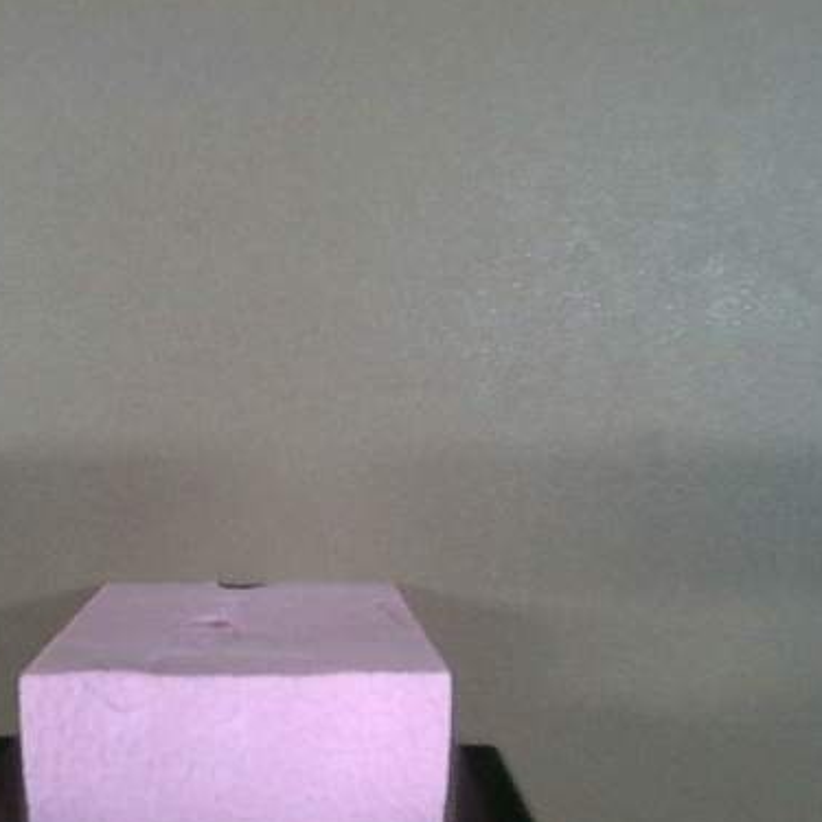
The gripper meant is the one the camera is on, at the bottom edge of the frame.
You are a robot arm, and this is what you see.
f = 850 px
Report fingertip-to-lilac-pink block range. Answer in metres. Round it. Around 0.06 m, I'd say.
